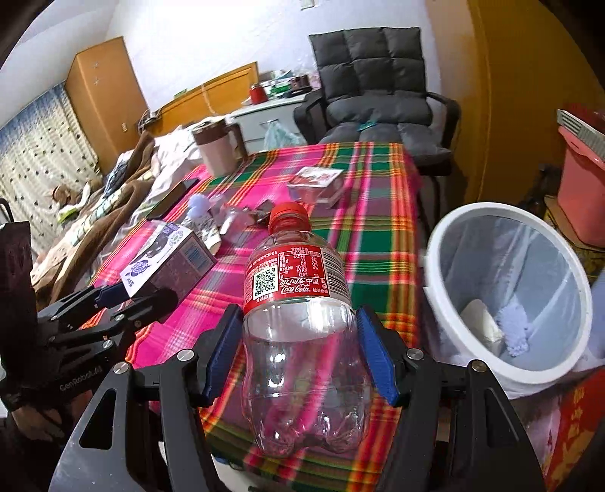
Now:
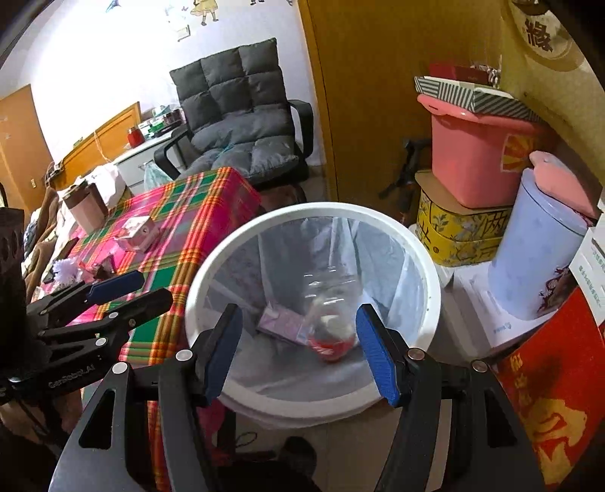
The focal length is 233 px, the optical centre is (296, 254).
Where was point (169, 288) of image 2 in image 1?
[393, 254]
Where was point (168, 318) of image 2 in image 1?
[402, 287]
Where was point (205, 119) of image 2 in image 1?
[344, 90]
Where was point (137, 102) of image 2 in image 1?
[255, 62]
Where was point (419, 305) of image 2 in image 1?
[574, 314]
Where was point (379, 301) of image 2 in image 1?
[527, 306]
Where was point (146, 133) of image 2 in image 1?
[268, 92]
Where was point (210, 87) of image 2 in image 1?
[353, 60]
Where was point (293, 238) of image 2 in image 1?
[484, 231]
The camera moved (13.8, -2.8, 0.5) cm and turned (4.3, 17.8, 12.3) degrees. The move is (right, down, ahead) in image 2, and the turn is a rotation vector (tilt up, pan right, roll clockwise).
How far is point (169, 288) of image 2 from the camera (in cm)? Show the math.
Match in image 1: (393, 254)
Lens distortion: too large to triangulate
Depth: about 19.3 cm
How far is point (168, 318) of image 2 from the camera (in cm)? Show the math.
Match in image 1: (402, 287)
Lens distortion: too large to triangulate
Depth: about 16.9 cm
